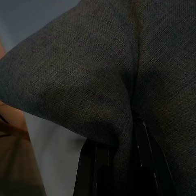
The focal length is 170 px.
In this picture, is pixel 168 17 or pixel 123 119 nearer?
pixel 123 119

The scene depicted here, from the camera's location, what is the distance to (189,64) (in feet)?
0.29

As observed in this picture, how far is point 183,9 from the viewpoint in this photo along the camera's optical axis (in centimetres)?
9.1

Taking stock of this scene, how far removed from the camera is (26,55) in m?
0.08

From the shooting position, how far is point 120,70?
0.09 metres

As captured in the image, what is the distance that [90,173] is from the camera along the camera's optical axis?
0.06m

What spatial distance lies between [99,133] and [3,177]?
92.7 centimetres

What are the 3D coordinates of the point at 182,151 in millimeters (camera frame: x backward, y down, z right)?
(-80, 26, 41)

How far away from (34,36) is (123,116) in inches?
2.36

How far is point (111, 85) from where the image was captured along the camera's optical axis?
0.242ft

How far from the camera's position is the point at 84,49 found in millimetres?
83

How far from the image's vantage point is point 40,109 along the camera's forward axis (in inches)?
2.84

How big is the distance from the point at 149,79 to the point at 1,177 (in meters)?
0.93

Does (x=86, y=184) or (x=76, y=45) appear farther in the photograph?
(x=76, y=45)

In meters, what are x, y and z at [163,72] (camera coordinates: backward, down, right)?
(-0.094, -0.014, 0.037)

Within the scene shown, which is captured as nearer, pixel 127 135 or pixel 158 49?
pixel 127 135

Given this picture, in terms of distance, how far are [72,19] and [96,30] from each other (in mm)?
14
